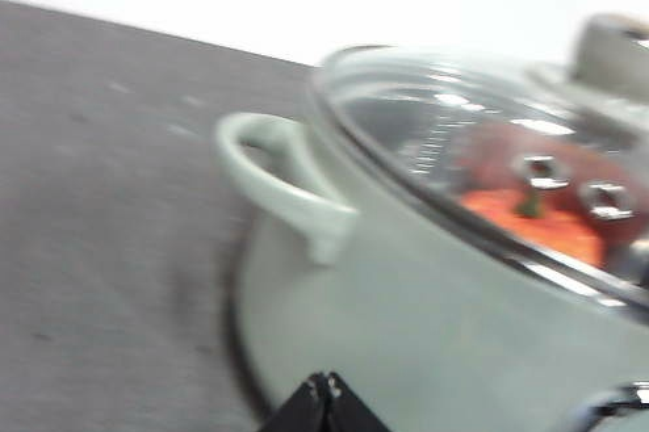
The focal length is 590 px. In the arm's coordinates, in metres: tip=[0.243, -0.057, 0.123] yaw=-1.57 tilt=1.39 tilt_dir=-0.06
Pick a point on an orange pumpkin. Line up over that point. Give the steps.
Orange pumpkin: at (540, 222)
Where the gripper would land: below the picture
Offset right in the picture ~ 0.112 m
Offset up in the picture ~ 0.163 m
Picture right, in the arm's axes = (cos(yaw), sin(yaw)) = (cos(-1.57), sin(-1.57)) = (0.001, -1.000)
Picture up, in the arm's axes = (-sin(yaw), cos(yaw)) = (1.000, 0.001)
Move = offset right * picture right + offset up * picture up = 0.112 * (0.001, -1.000) + 0.163 * (1.000, 0.001) = (0.163, -0.112) m
Target = tip + move = (0.243, -0.057) + (0.163, -0.112) = (0.406, -0.169) m
Distance to move = sqrt(0.163**2 + (-0.112)**2) = 0.198 m
Lined up already (within 0.02 m)? 0.198 >= 0.02, so no
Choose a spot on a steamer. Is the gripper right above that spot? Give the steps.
Steamer: at (421, 338)
Where the gripper would land: below the picture
Offset right in the picture ~ 0.039 m
Offset up in the picture ~ 0.059 m
Picture right, in the arm's axes = (cos(yaw), sin(yaw)) = (cos(-1.57), sin(-1.57)) = (0.001, -1.000)
Picture up, in the arm's axes = (-sin(yaw), cos(yaw)) = (1.000, 0.001)
Move = offset right * picture right + offset up * picture up = 0.039 * (0.001, -1.000) + 0.059 * (1.000, 0.001) = (0.059, -0.039) m
Target = tip + move = (0.243, -0.057) + (0.059, -0.039) = (0.302, -0.096) m
Distance to move = sqrt(0.059**2 + (-0.039)**2) = 0.071 m
Lined up (within 0.02 m)? 0.071 >= 0.02, so no
